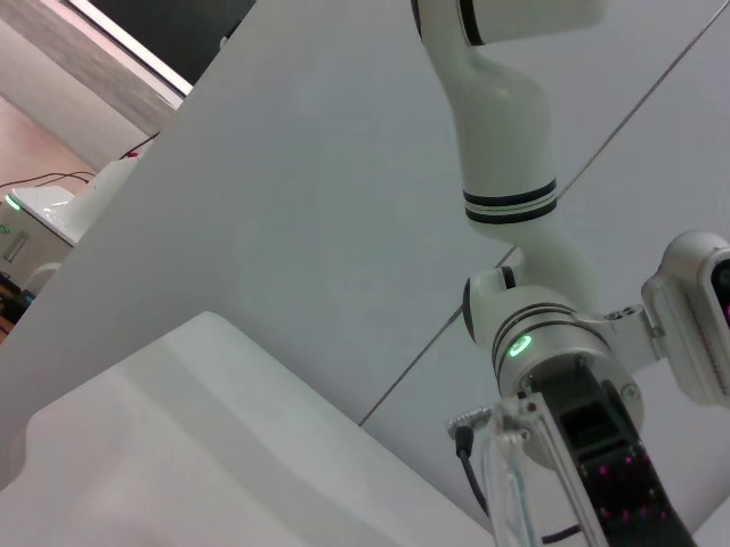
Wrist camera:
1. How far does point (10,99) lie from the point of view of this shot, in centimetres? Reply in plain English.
314.0 cm.
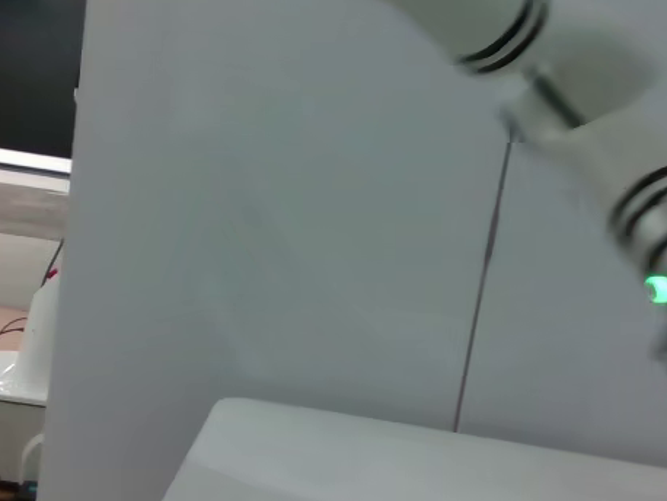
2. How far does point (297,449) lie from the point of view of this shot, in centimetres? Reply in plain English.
66.5 cm.
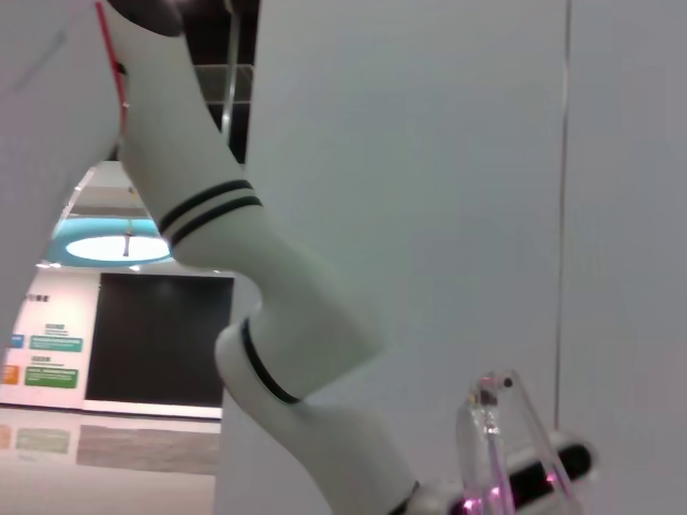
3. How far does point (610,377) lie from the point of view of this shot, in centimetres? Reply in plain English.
66.7 cm.
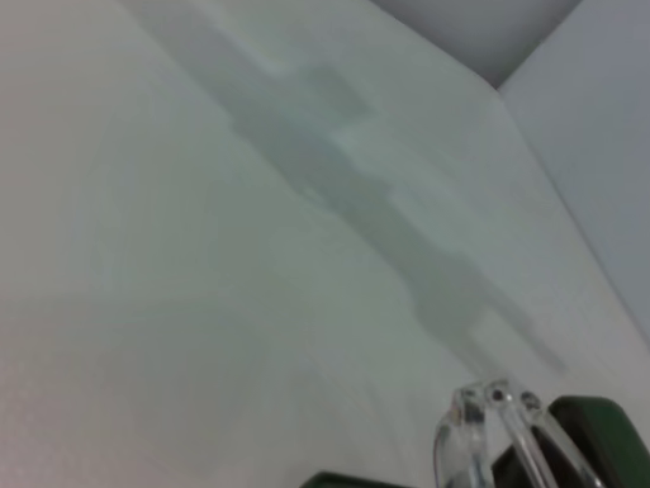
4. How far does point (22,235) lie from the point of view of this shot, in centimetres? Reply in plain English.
22.0 cm.
